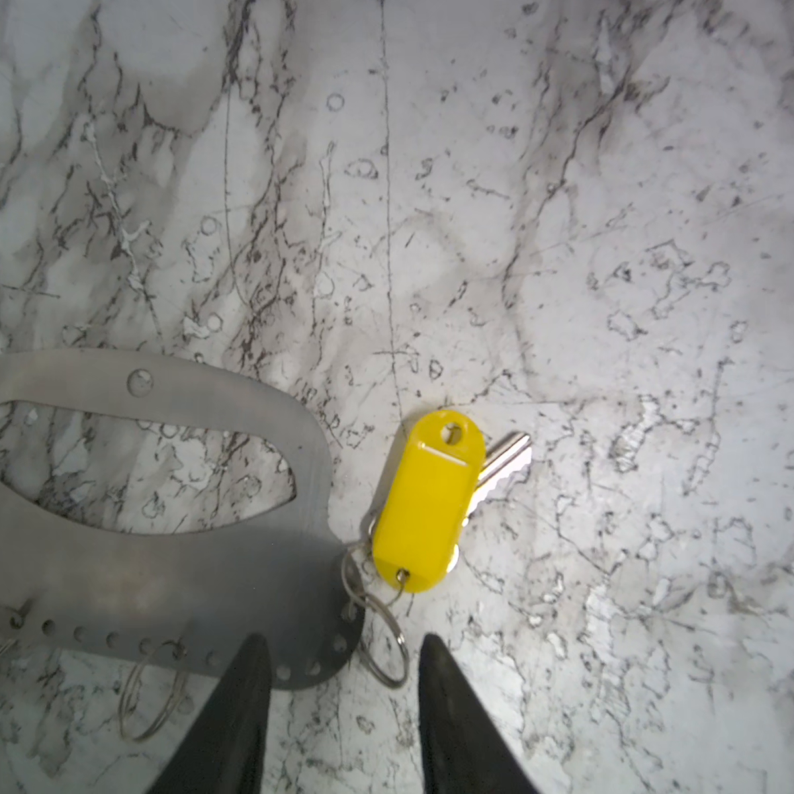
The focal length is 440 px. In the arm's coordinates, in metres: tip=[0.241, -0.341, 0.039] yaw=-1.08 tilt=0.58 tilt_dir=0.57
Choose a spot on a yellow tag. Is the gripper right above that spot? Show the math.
Yellow tag: at (428, 501)
Where the gripper would land: (341, 611)
Error right in the picture ≈ 0.025 m
Error up in the picture ≈ 0.030 m
Picture right, in the arm's axes = (cos(yaw), sin(yaw)) = (cos(-1.08), sin(-1.08)) = (0.471, -0.882)
Picture up, in the arm's axes = (-sin(yaw), cos(yaw)) = (0.882, 0.471)
Move = error right * picture right + error up * picture up = 0.025 * (0.471, -0.882) + 0.030 * (0.882, 0.471) = (0.038, -0.008) m
Goal = tip + move = (0.241, -0.341) + (0.038, -0.008) = (0.279, -0.349) m
Distance to move = sqrt(0.038^2 + (-0.008)^2) = 0.039 m
Lined up (within 0.02 m)? 0.039 >= 0.02, so no
